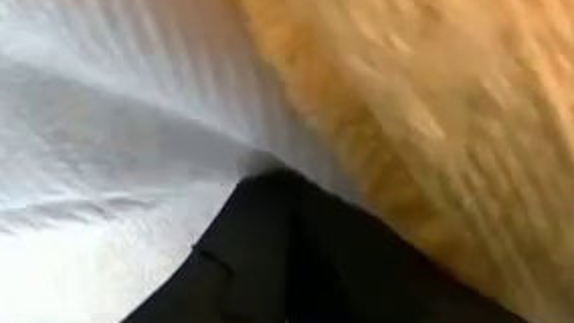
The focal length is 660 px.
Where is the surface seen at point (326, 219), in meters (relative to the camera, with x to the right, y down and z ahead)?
(0.005, 0.007, 0.085)

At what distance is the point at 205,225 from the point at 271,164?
16 millimetres

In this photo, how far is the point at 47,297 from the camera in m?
0.107

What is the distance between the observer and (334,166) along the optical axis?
0.327 feet

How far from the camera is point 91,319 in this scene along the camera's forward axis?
0.357ft

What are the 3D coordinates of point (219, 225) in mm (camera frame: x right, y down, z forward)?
(-8, 8, 81)

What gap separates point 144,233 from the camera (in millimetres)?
105

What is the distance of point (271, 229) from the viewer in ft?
0.265

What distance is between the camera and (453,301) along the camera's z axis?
0.218ft

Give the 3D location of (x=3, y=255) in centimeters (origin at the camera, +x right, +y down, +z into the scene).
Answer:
(-4.6, 1.5, 10.4)

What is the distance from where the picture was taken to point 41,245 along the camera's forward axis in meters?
0.104

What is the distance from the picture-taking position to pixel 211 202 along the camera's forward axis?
4.09 inches

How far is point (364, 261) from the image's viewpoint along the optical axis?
0.241 ft
